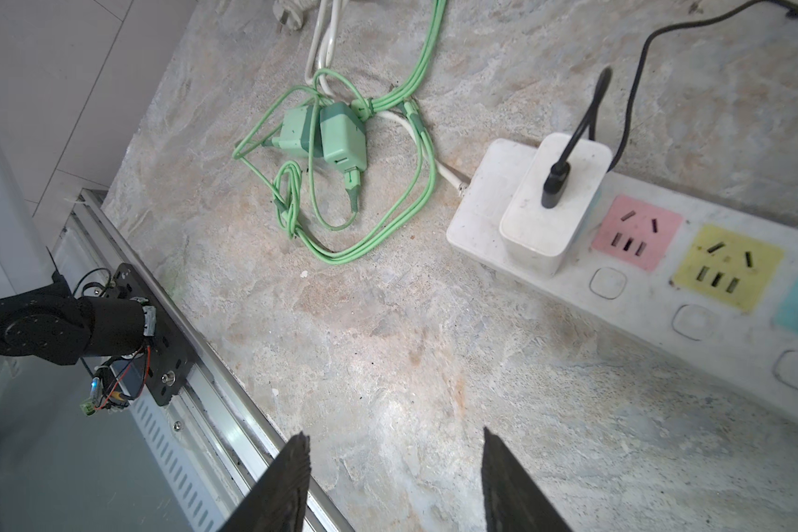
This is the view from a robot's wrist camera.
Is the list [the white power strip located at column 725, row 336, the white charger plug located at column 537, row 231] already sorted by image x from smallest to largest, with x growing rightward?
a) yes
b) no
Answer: b
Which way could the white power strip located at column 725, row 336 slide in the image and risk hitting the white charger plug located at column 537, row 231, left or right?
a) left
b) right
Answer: a
